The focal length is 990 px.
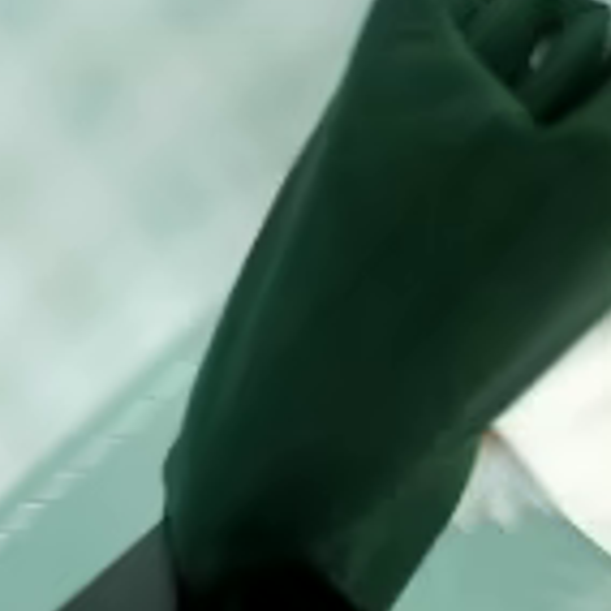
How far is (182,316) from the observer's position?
555mm

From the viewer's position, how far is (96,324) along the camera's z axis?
0.57 meters

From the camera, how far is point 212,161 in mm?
539

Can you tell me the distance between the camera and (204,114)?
0.54 meters

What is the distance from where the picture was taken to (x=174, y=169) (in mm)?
547

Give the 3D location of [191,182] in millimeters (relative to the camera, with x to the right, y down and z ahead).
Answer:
(-63, -68, 545)

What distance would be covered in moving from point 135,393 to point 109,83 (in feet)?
0.58

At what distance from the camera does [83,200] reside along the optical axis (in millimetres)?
566

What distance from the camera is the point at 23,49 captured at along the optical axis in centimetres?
56.7

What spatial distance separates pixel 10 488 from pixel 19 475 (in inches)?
0.46

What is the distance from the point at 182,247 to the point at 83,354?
0.302ft

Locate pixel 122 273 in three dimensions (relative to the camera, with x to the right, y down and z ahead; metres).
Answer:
(-0.105, -0.019, 0.563)

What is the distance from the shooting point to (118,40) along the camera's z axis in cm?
54.8

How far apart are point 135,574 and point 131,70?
0.44 metres

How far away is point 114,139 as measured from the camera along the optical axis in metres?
0.56

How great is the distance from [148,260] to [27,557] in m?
0.21

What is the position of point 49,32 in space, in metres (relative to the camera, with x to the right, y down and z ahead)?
(-0.147, -0.157, 0.561)

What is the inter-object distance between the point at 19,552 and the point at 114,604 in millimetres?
503
